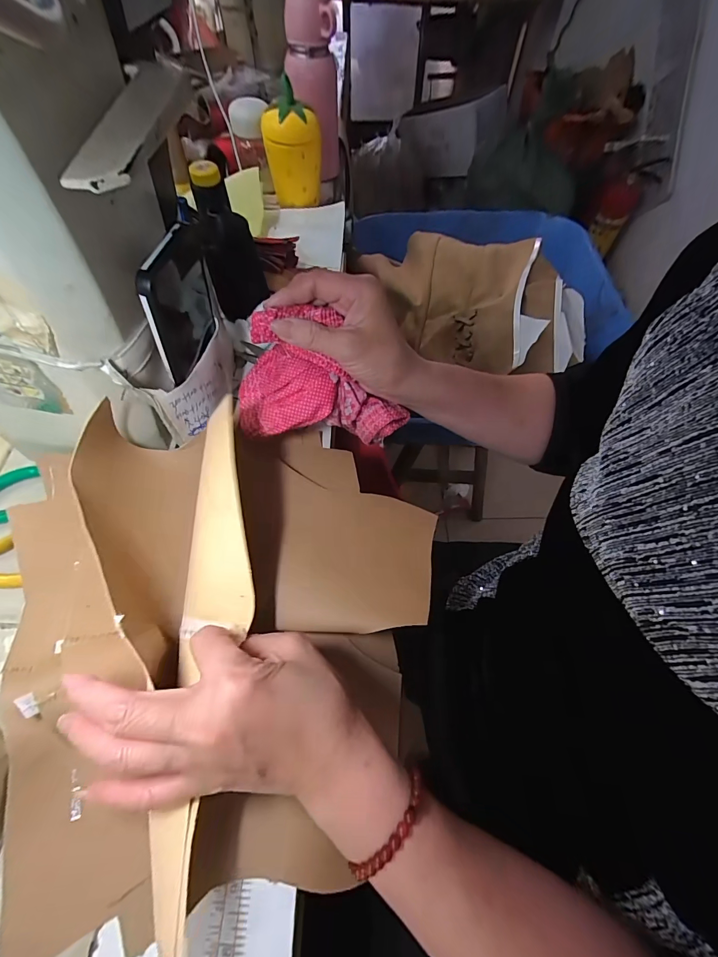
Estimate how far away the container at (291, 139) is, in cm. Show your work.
Edges: (284, 72), (307, 208)
Physical span ~ 20.3 cm
Span in pixels = sqrt((307 - 284)**2 + (208 - 72)**2) = 138 px
Focal length ~ 380 px
Distance = focal length * physical span / span in pixels = 380 * 20.3 / 138 = 55.9 cm
